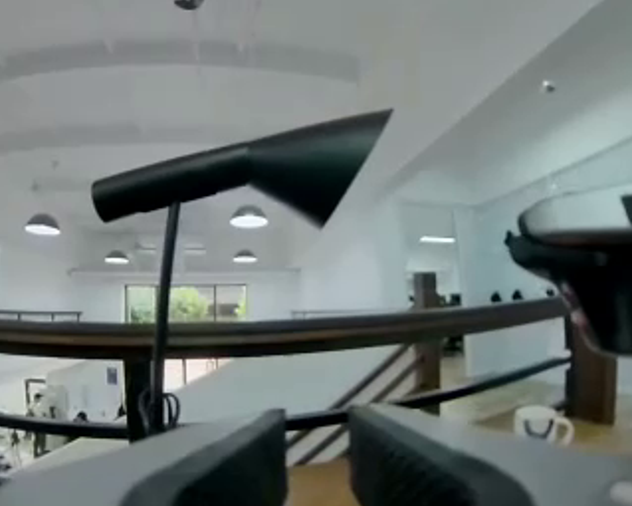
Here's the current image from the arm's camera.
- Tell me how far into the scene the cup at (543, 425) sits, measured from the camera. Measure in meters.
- approx. 0.44 m
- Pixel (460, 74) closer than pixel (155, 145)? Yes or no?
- yes
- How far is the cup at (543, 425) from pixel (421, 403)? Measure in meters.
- approx. 0.38 m
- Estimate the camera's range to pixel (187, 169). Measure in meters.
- approx. 0.27 m
